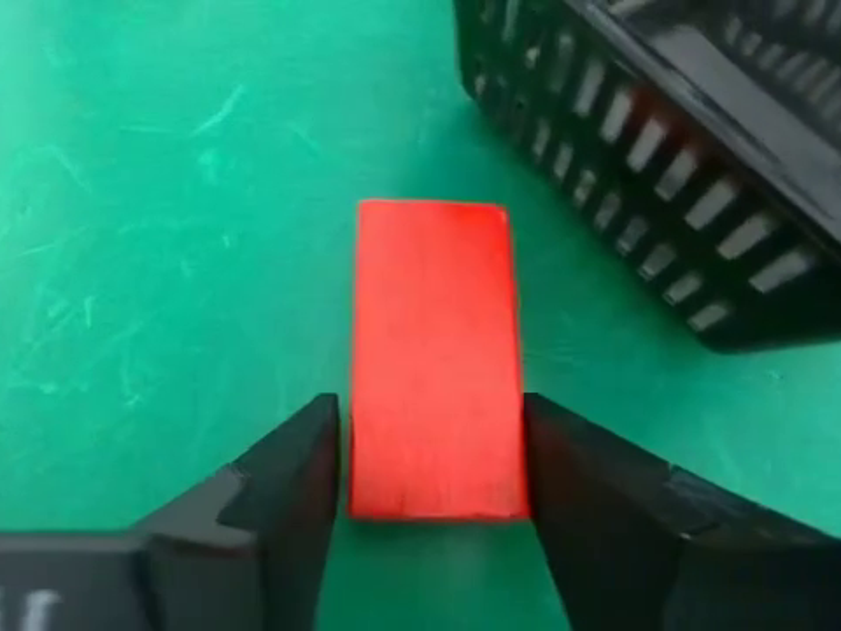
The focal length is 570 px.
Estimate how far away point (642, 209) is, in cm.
10.0
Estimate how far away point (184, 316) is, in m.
0.117
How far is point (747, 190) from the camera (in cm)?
7.5
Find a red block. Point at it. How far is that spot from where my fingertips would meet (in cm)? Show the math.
Where the fingertips would meet: at (428, 414), depth ~ 10.9 cm
Red block: at (437, 435), depth ~ 9.8 cm
Ahead = object depth - fingertip depth = 9.8 - 10.9 = -1.1 cm
Right of the fingertips ~ 0.1 cm
Down from the fingertips ~ 0.2 cm
Distance = sqrt(ahead**2 + right**2 + down**2) = sqrt((-1.1)**2 + 0.1**2 + 0.2**2) = 1.1 cm
